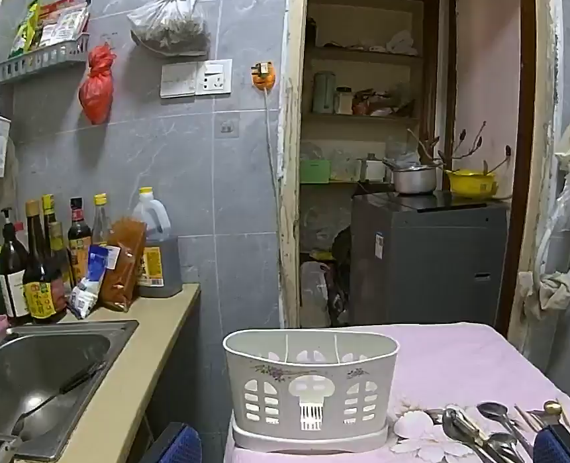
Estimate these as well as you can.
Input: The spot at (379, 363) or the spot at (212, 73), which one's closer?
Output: The spot at (379, 363)
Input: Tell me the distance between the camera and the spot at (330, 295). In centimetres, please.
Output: About 205.9 centimetres
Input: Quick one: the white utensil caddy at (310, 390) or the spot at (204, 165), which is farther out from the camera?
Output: The spot at (204, 165)
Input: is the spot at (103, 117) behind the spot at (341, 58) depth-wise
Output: No
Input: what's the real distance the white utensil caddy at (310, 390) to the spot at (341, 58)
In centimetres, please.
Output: About 218.1 centimetres
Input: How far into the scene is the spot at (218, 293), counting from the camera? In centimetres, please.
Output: About 103.3 centimetres
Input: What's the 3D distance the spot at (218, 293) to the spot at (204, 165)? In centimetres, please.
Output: About 32.0 centimetres
